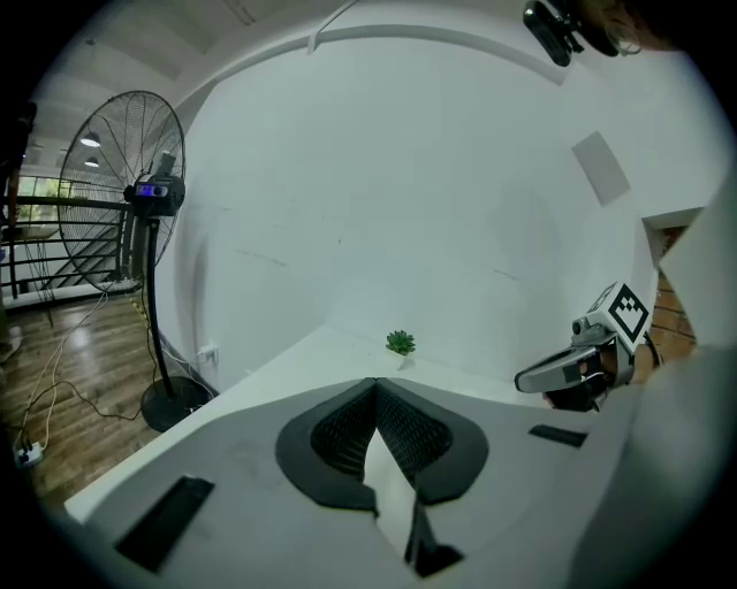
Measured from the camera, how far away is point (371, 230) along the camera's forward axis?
45.8 centimetres

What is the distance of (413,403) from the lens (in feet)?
0.22

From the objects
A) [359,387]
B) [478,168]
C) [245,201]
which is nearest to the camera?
[359,387]

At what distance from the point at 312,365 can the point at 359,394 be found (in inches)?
10.70

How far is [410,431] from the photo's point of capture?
6.5 centimetres

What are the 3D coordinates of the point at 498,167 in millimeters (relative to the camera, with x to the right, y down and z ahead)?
(361, -368, 367)

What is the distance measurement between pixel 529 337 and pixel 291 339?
75.0 centimetres

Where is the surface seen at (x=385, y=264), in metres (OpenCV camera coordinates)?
(0.035, -0.083, 0.462)

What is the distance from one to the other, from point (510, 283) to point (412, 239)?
299 mm

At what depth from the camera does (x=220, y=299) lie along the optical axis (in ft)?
1.96

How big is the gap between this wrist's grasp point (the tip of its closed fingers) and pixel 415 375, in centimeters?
31.6

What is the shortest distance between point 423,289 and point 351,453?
421mm

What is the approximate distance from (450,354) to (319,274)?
1.465ft

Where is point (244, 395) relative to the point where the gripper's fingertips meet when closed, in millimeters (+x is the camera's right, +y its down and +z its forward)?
(-187, 88, 82)

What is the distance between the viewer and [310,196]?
0.48 m

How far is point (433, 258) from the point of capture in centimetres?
43.7

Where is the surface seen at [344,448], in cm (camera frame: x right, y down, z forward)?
(-1.3, 7.1, 6.4)

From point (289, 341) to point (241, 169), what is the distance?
2.339 feet

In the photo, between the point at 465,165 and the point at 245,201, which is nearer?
the point at 465,165

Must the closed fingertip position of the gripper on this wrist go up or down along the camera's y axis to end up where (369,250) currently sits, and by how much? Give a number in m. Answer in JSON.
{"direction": "up", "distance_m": 0.176}

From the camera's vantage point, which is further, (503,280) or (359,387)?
(503,280)

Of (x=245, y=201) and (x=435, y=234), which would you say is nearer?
(x=435, y=234)

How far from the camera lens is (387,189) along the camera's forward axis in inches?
17.16

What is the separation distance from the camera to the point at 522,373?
0.16m

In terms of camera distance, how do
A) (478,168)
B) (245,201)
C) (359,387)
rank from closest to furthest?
(359,387), (478,168), (245,201)

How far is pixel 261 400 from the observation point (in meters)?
0.20

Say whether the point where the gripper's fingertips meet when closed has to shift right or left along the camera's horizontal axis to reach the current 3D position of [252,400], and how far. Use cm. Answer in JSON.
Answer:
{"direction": "left", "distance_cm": 17.2}
